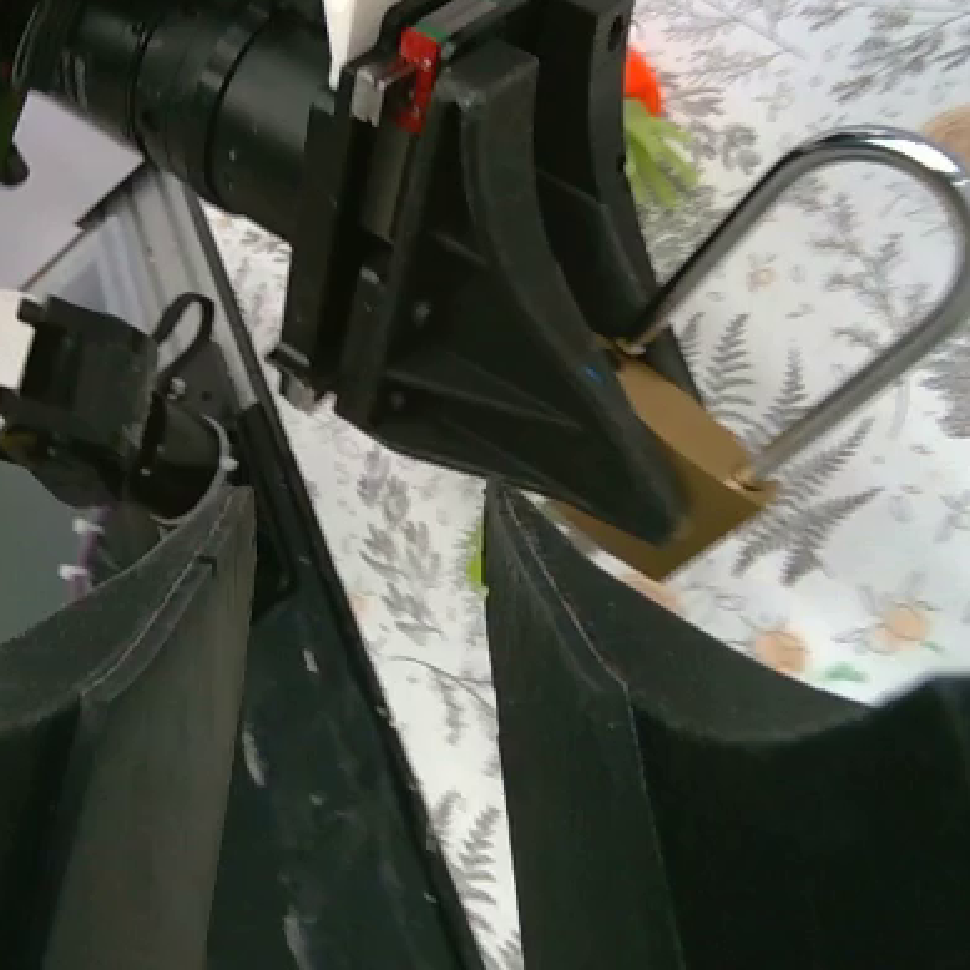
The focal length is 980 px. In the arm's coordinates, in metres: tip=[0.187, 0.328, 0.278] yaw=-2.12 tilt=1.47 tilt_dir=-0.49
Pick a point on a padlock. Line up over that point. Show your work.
Padlock: at (729, 485)
Spot straight below the gripper: (808, 789)
Offset right in the picture ≈ 0.032 m (measured in the arm's xy plane; from this camera angle, the point appears left of the landing spot)
Offset up in the picture ≈ 0.035 m
Picture right, in the arm's axes = (cos(yaw), sin(yaw)) = (cos(-2.12), sin(-2.12)) = (-0.522, -0.853)
Picture up, in the arm's axes = (-sin(yaw), cos(yaw)) = (0.853, -0.522)
Move = offset right × picture right + offset up × picture up = 0.032 × (-0.522, -0.853) + 0.035 × (0.853, -0.522) = (0.013, -0.046) m
Goal = tip + move = (0.187, 0.328) + (0.013, -0.046) = (0.200, 0.282) m
Length of the move = √(0.013² + (-0.046)²) = 0.048 m
Lined up to begin with (within 0.02 m)? 0.048 ≥ 0.02, so no
